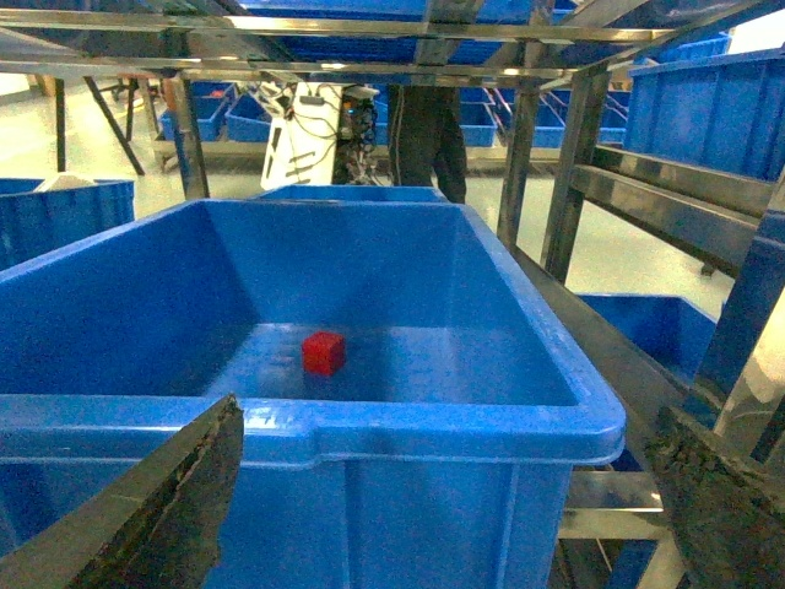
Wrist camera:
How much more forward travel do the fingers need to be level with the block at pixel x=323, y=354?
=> 14.1 in ahead.
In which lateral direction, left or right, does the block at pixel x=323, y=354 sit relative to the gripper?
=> The answer is left.
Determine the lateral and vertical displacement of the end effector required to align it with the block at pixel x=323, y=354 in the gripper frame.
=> It's 4.1 in left and 9.7 in down.
